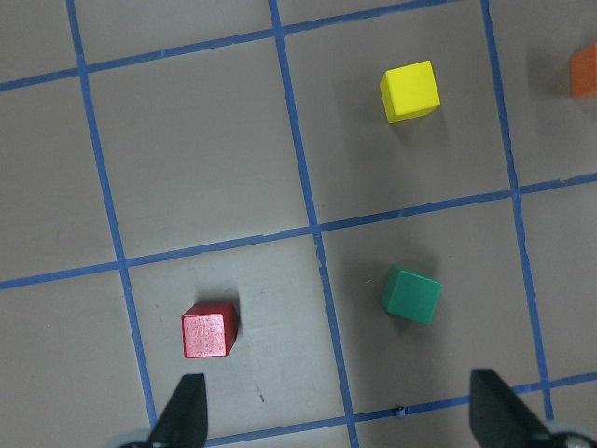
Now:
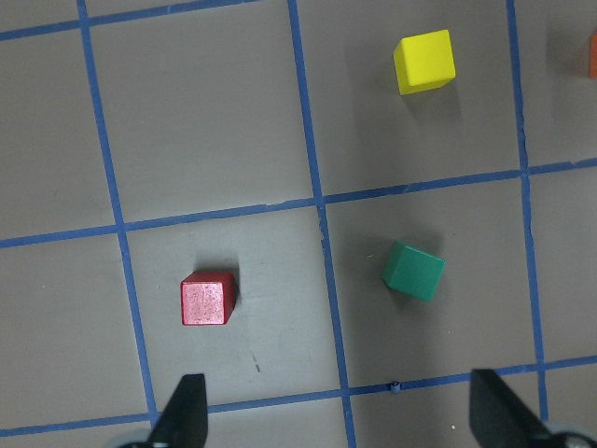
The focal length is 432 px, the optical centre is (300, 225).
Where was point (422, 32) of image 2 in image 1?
[406, 62]
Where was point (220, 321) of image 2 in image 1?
[222, 353]
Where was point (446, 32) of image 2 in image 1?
[428, 63]
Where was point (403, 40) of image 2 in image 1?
[387, 72]
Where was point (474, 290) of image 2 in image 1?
[473, 311]
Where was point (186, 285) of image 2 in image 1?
[187, 318]
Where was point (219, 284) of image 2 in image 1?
[220, 315]
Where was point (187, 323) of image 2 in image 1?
[189, 356]
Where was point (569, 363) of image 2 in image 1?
[574, 380]
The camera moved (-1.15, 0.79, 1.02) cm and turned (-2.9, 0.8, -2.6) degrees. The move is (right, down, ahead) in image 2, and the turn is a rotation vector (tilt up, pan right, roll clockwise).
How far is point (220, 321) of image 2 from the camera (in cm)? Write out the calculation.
Same point in image 1: (222, 353)
Lens distortion: small
With the camera's turn undone = (222, 353) rotated by (2.9, -0.8, 2.6) degrees = (212, 326)
Disparity in x = 212 - 220 = -8 px, too small to triangulate
Depth ≈ 47.6 cm
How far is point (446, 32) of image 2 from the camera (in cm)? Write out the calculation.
Same point in image 1: (428, 63)
Lens distortion: small
With the camera's turn undone = (428, 63) rotated by (2.9, -0.8, 2.6) degrees = (432, 44)
Disparity in x = 432 - 446 = -14 px
Pixels from centre = 432 - 300 = 132 px
Depth = (focal length · move right - pixels from centre · move ahead) / disparity = (432 · (-1.15) - 132 · 1.02) / (-14) = (-496.8 - 134.64) / (-14) = -631.44 / (-14) = 45.1 cm
